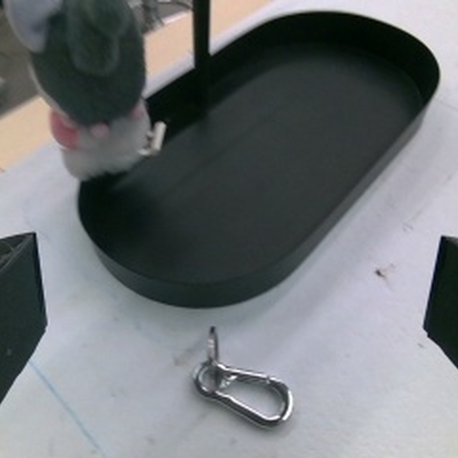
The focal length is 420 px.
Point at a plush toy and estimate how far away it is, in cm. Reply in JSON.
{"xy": [79, 33], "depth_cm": 16.5}
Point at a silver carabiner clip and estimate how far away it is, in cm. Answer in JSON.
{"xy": [214, 376], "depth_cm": 20.6}
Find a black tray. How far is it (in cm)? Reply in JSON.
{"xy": [292, 111], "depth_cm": 32.2}
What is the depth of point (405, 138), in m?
0.28
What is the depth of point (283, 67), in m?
0.36
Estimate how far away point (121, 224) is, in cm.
26.8
